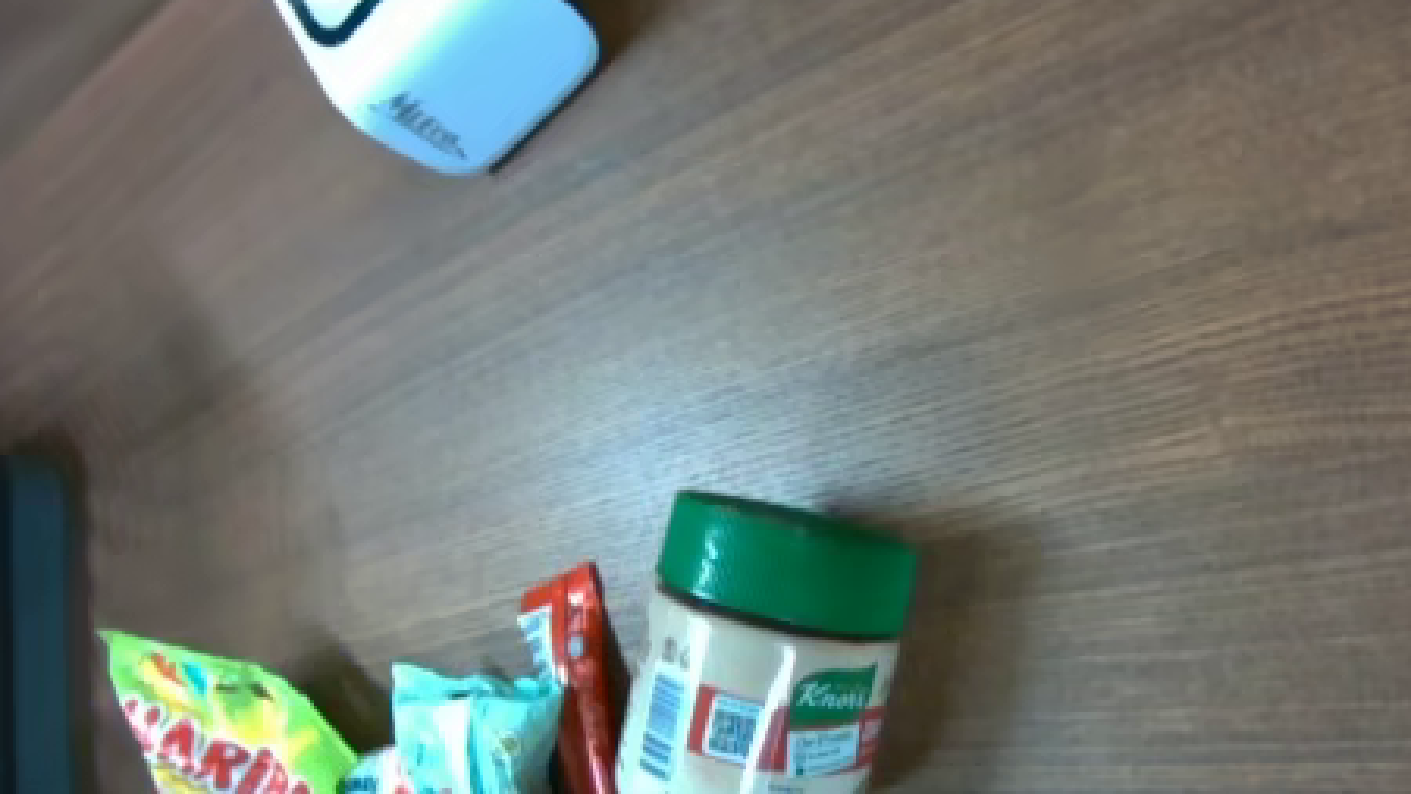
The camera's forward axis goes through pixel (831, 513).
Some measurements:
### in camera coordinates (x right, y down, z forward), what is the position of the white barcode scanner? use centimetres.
-12.9, -15.9, 34.0

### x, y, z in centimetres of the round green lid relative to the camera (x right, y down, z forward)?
-1.0, 1.2, 23.9

